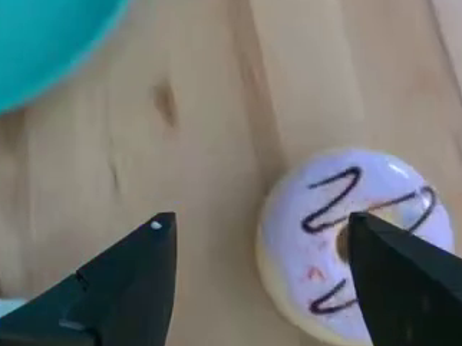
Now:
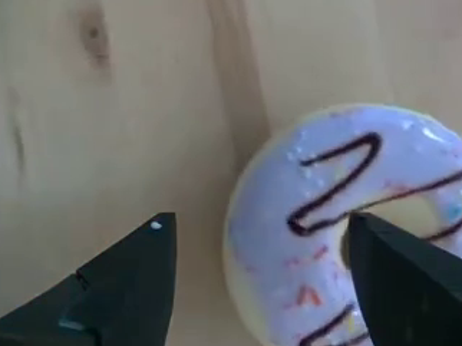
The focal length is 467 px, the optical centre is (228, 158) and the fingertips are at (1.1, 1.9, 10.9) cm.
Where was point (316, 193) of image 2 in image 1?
[319, 205]
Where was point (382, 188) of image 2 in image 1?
[362, 202]
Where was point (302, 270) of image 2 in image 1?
[311, 256]
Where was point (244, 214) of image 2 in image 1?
[271, 220]
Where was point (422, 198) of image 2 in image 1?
[390, 209]
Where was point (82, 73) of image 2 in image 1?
[161, 130]
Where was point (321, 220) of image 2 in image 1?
[323, 223]
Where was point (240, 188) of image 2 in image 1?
[267, 203]
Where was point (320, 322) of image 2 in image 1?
[325, 291]
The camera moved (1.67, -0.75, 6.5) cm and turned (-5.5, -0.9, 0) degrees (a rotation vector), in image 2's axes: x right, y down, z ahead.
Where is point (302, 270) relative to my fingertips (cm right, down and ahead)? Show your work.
Same point in image 1: (311, 256)
Lens distortion: small
With the camera's turn undone = (311, 256) rotated by (5.5, 0.9, 0) degrees = (317, 210)
Shift in y = 210 - 270 = -60 px
Pixels from centre = 210 - 158 = 52 px
Depth = (focal length * move down - pixels from centre * move ahead) / shift = (467 * (-0.75) - 52 * 6.5) / (-60) = (-350.25 - 338) / (-60) = -688.25 / (-60) = 11.5 cm
Right of the camera = (x - centre x) * depth / focal length = (302 - 228) * 11.5 / 467 = 1.8 cm
Down from the camera = (y - centre y) * depth / focal length = (270 - 158) * 11.5 / 467 = 2.8 cm
From the fingertips = (right, down, depth) - fingertips = (1.8, 2.8, 11.5) - (1.1, 1.9, 10.9) = (0.7, 0.9, 0.6) cm
Is that point where the fingertips would close? maybe
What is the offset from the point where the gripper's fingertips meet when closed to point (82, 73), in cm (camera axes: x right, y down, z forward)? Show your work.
Same point in image 1: (161, 130)
Lens distortion: small
With the camera's turn undone = (161, 130) rotated by (5.5, 0.9, 0) degrees = (168, 85)
Shift in x = 168 - 82 = 86 px
Pixels from centre = 168 - 228 = -60 px
Depth = (focal length * move right - pixels from centre * move ahead) / shift = (467 * 1.67 - (-60) * 6.5) / 86 = (779.89 - (-390)) / 86 = 1169.89 / 86 = 13.6 cm
Right of the camera = (x - centre x) * depth / focal length = (82 - 228) * 13.6 / 467 = -4.3 cm
Down from the camera = (y - centre y) * depth / focal length = (73 - 158) * 13.6 / 467 = -2.5 cm
From the fingertips = (right, down, depth) - fingertips = (-4.3, -2.5, 13.6) - (1.1, 1.9, 10.9) = (-5.4, -4.4, 2.7) cm
Is that point where the fingertips would close? no
